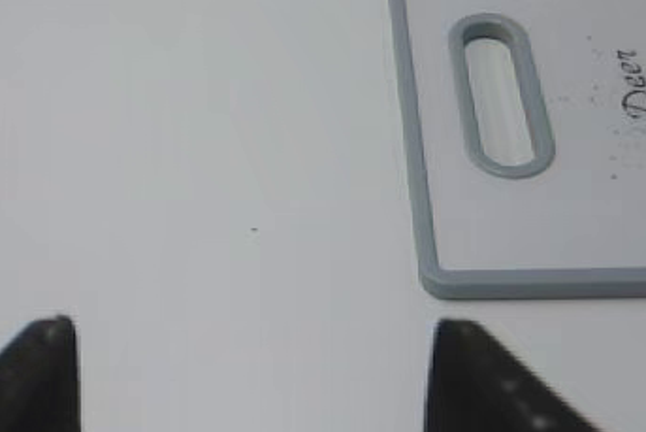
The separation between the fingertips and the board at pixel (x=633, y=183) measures thirty-four centimetres.
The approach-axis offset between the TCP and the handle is thirty-eight centimetres.
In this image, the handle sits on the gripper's right.
